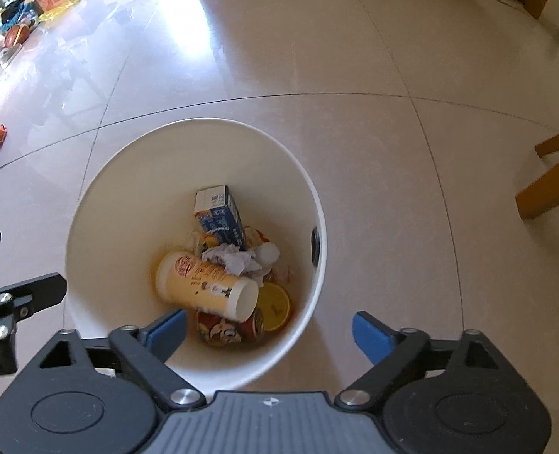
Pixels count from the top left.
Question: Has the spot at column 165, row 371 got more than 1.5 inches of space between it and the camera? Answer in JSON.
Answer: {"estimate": true}

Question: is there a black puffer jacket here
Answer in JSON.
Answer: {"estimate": false}

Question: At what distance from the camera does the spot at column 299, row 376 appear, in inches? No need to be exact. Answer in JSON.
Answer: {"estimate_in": 17}

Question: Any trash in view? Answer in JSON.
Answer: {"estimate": true}

